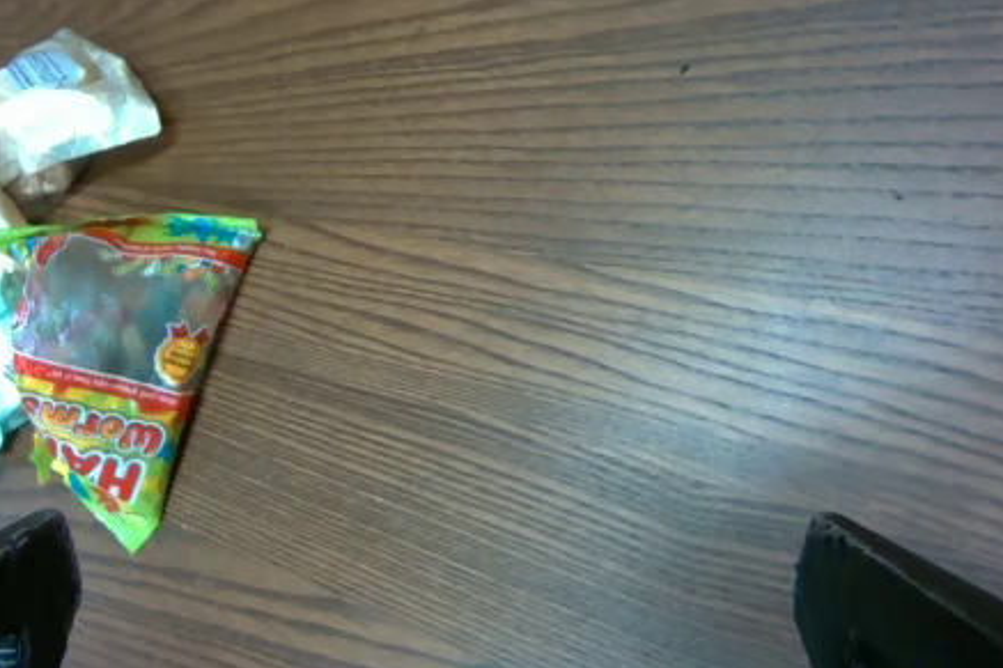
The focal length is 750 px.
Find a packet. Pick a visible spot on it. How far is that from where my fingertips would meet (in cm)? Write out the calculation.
Where the fingertips would meet: pixel (429, 551), depth ≈ 9.5 cm
Packet: pixel (125, 283), depth ≈ 36.4 cm
Forward = object depth − fingertip depth = 36.4 − 9.5 = 26.9 cm
Right of the fingertips ≈ -15.0 cm
Down from the fingertips ≈ -3.2 cm
Total distance = √(forward² + right² + down²) = √(26.9² + (-15.0)² + (-3.2)²) = 31.0 cm
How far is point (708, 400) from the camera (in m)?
0.27
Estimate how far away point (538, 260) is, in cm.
31.3
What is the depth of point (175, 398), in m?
0.36
